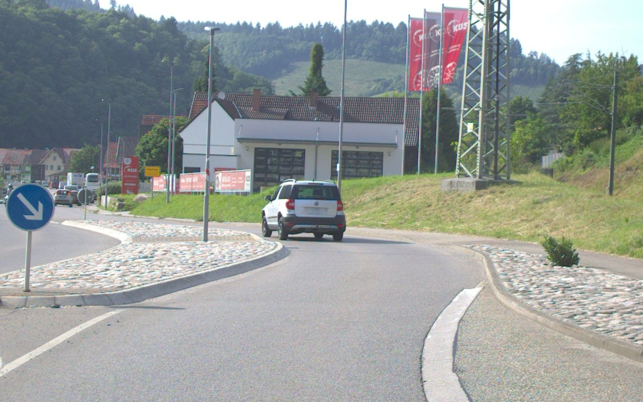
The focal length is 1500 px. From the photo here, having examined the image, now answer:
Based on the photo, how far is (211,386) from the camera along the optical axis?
36.6ft

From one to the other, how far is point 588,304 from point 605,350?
383cm

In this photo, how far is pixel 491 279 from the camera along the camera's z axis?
2362 centimetres

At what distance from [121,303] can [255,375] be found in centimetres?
707

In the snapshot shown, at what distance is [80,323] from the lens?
15.8m

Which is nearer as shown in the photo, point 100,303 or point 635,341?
point 635,341

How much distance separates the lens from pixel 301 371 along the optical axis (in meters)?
12.1

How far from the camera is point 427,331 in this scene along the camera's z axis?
15.3 metres

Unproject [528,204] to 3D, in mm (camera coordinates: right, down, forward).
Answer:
(6083, 111, 44191)

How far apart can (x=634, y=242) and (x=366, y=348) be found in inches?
728

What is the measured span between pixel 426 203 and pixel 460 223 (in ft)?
17.9

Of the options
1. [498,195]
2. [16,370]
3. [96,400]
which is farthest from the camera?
[498,195]

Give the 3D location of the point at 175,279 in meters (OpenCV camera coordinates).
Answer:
(-2.03, 1.08, 20.92)

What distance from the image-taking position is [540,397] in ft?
34.5

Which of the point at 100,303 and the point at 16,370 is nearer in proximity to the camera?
the point at 16,370

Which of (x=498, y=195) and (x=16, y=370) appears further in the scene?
(x=498, y=195)

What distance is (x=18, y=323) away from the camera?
51.9 feet

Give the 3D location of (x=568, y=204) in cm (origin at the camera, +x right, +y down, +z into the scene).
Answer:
(678, 10, 4126)

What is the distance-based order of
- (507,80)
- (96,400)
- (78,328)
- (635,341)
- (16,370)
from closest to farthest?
(96,400) → (16,370) → (635,341) → (78,328) → (507,80)

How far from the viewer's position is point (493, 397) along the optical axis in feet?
34.8

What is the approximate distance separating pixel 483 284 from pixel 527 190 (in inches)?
982

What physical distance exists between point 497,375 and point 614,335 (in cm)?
286

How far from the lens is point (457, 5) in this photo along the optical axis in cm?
6089
